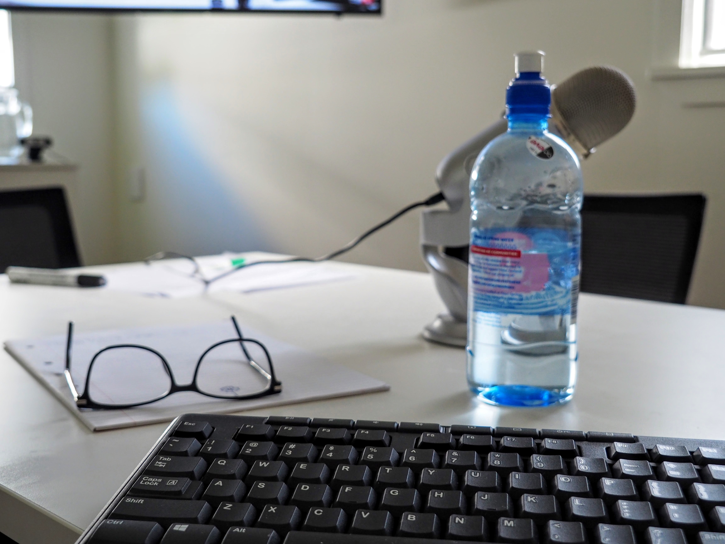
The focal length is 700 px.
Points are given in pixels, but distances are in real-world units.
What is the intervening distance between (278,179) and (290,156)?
12cm

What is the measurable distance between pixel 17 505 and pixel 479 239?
15.3 inches

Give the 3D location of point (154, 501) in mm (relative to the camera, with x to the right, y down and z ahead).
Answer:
(-108, 119, 364)

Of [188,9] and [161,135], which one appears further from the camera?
[161,135]

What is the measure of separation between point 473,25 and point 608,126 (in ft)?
4.79

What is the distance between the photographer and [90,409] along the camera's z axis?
22.9 inches

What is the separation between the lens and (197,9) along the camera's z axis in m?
1.92

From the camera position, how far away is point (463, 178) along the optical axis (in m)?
0.77

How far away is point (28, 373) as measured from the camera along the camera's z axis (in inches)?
27.6

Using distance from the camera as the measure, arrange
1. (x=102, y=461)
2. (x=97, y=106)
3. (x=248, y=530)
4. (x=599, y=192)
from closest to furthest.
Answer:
(x=248, y=530) → (x=102, y=461) → (x=599, y=192) → (x=97, y=106)

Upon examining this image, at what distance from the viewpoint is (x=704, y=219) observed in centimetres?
164

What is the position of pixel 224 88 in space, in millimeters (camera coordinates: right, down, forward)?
(-583, -774, 2957)

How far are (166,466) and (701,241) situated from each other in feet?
5.31

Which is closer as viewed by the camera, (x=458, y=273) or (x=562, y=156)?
(x=562, y=156)

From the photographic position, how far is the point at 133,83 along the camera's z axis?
11.5ft

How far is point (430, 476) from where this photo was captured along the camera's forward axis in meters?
0.38

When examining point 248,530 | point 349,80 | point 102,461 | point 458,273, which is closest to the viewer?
point 248,530

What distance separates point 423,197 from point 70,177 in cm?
149

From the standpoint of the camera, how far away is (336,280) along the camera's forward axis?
1.30 meters

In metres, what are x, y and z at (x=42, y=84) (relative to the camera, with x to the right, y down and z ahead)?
(-1.51, -0.88, 3.30)

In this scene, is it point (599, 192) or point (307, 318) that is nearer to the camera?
point (307, 318)

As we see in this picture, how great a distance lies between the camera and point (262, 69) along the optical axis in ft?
9.05

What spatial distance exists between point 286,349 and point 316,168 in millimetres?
1892
